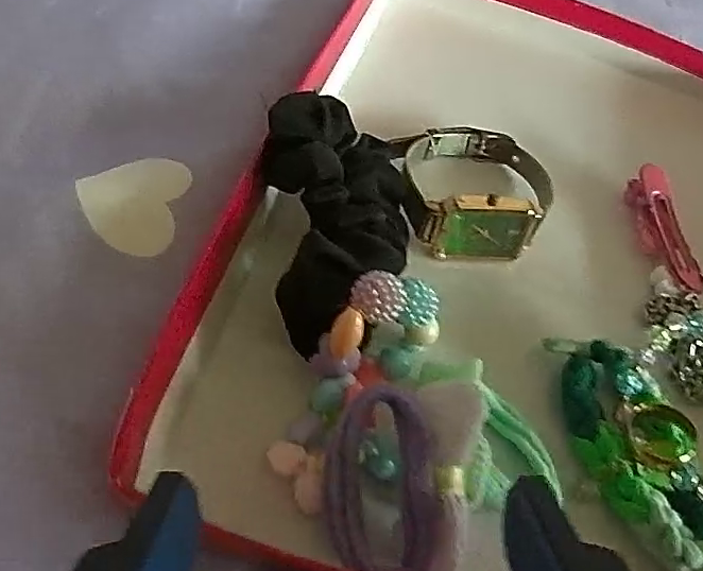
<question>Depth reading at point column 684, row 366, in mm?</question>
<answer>194</answer>
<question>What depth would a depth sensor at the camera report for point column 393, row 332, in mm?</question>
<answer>186</answer>
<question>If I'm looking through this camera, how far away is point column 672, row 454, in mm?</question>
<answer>164</answer>
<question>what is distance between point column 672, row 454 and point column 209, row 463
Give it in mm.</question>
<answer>126</answer>
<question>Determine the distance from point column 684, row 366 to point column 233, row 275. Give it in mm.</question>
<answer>146</answer>
